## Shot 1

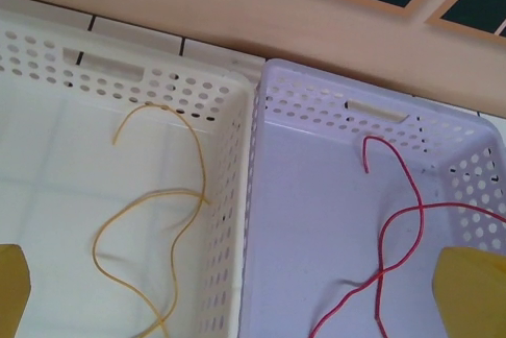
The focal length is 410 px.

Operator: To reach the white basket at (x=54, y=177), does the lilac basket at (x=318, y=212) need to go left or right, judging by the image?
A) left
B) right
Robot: A)
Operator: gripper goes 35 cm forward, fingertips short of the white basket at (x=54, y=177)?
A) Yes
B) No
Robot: B)
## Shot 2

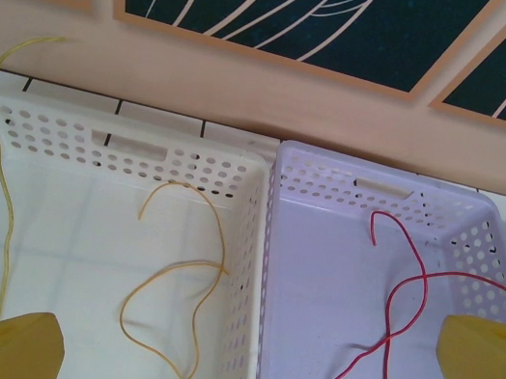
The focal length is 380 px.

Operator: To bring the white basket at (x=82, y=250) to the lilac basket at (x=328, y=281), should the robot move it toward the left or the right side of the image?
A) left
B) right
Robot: B)
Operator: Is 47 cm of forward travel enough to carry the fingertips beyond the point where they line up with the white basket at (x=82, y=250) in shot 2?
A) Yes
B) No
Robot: A)
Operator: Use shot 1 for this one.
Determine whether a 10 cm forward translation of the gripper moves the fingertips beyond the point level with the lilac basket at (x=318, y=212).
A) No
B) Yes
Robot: A)
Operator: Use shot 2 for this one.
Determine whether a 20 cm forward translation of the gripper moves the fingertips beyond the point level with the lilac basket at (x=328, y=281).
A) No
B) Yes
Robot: A)
